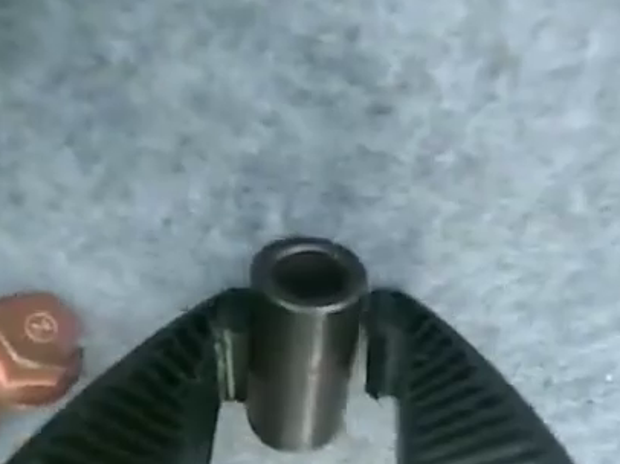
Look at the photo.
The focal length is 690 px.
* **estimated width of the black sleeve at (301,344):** 18 millimeters
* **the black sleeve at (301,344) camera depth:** 106 millimeters
